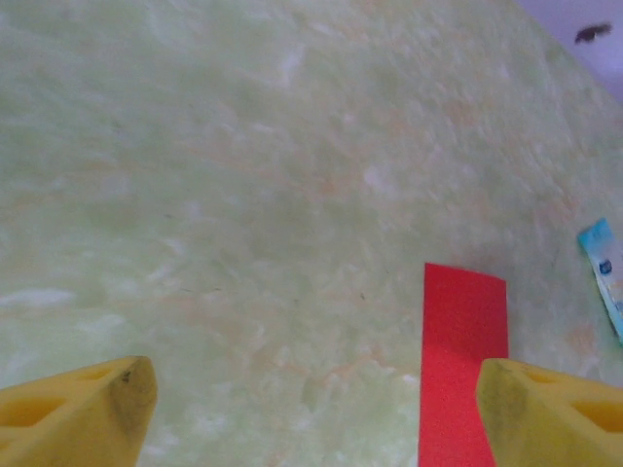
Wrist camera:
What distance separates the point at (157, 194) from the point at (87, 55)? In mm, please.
78 millimetres
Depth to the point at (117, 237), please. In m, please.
0.189 metres
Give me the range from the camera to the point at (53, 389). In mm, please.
73 millimetres
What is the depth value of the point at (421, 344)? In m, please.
0.287 metres
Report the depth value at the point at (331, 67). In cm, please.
28.3 centimetres
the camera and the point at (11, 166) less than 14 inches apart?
yep
